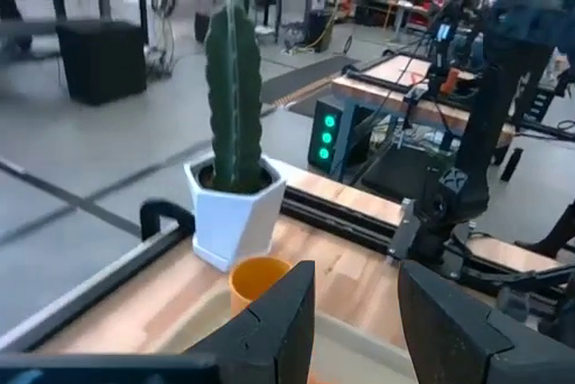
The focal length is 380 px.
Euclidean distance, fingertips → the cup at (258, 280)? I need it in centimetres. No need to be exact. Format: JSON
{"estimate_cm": 37}
